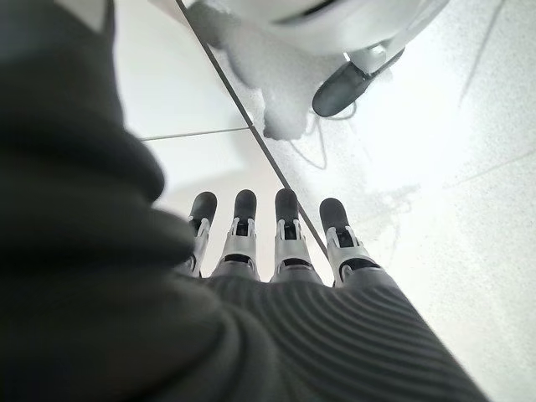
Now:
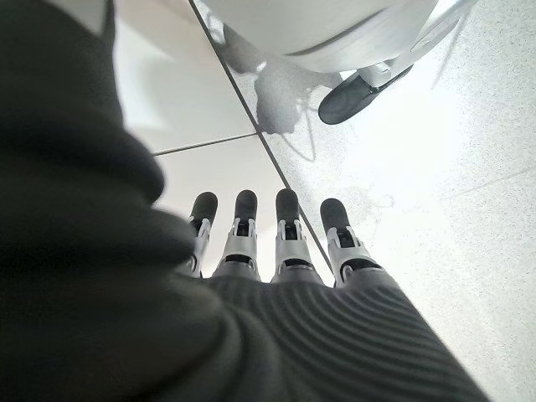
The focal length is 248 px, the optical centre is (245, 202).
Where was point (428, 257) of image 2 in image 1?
[434, 249]
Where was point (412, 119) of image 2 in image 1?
[408, 105]
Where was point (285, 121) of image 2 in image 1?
[277, 114]
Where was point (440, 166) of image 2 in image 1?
[441, 152]
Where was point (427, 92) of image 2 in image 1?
[422, 76]
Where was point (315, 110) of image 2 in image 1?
[308, 102]
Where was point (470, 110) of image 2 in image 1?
[468, 92]
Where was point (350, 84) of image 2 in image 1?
[343, 72]
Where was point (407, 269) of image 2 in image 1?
[412, 263]
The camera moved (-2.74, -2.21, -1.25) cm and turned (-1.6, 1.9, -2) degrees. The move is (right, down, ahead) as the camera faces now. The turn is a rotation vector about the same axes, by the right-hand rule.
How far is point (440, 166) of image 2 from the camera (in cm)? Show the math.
Same point in image 1: (441, 152)
Lens distortion: small
With the camera's turn undone = (441, 152) rotated by (1.6, -1.9, 2) degrees = (431, 153)
Disparity in y = 153 − 166 = -13 px
Pixels from centre = 153 − 202 = -49 px
Depth = (focal length × move down − pixels from centre × move ahead) ÷ disparity = (248 × (-2.21) − (-49) × (-1.25)) ÷ (-13) = (-548.08 − 61.25) ÷ (-13) = -609.33 ÷ (-13) = 46.9 cm
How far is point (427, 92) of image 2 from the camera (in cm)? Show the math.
Same point in image 1: (422, 76)
Lens distortion: small
With the camera's turn undone = (422, 76) rotated by (1.6, -1.9, 2) degrees = (417, 76)
Disparity in y = 76 − 92 = -16 px
Pixels from centre = 76 − 202 = -126 px
Depth = (focal length × move down − pixels from centre × move ahead) ÷ disparity = (248 × (-2.21) − (-126) × (-1.25)) ÷ (-16) = (-548.08 − 157.5) ÷ (-16) = -705.58 ÷ (-16) = 44.1 cm
